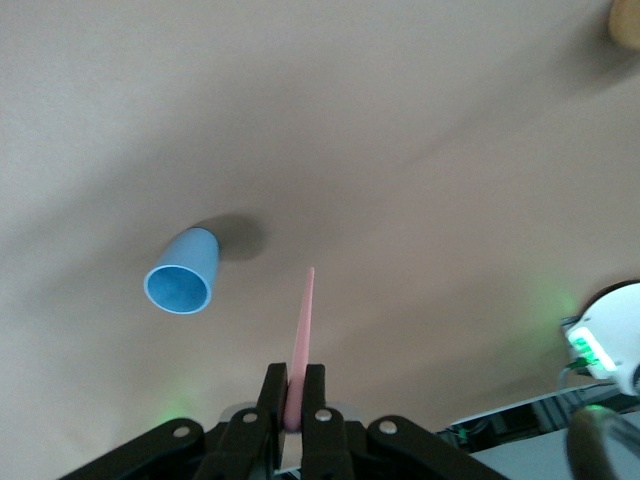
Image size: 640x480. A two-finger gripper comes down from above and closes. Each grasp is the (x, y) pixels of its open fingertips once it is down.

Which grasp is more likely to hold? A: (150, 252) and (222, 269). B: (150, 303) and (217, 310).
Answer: A

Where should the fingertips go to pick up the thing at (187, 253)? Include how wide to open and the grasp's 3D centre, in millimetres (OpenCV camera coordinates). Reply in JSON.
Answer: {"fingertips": [[148, 262], [218, 289]], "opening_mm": 90, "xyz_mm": [-172, 43, 483]}

